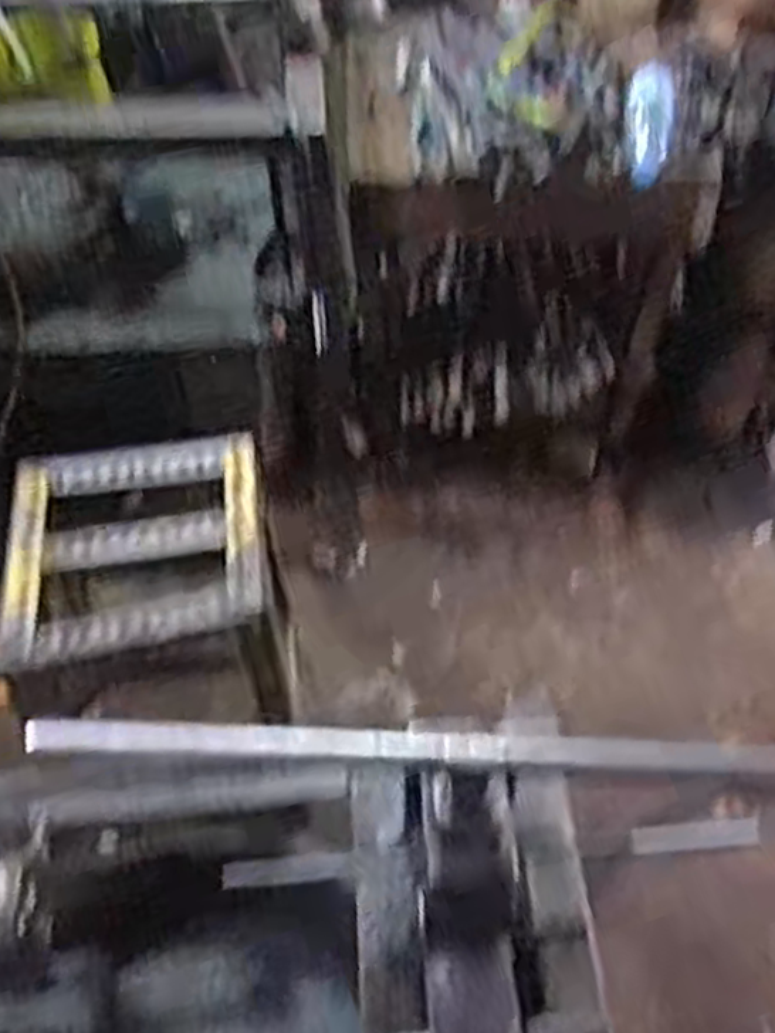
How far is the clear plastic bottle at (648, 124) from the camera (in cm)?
137.3
